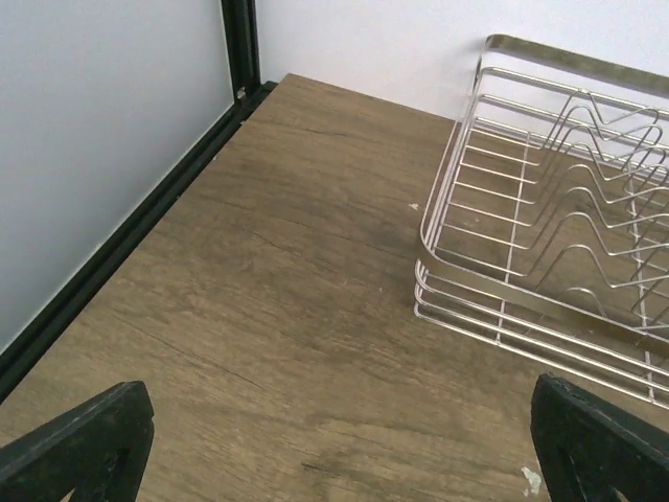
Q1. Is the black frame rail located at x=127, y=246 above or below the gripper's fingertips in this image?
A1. The black frame rail located at x=127, y=246 appears above the gripper's fingertips in the image.

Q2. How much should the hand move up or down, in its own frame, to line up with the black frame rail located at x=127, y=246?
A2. Go 8.3 centimeters down.

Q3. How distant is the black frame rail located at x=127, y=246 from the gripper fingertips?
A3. I'd put it at 35.5 centimeters.

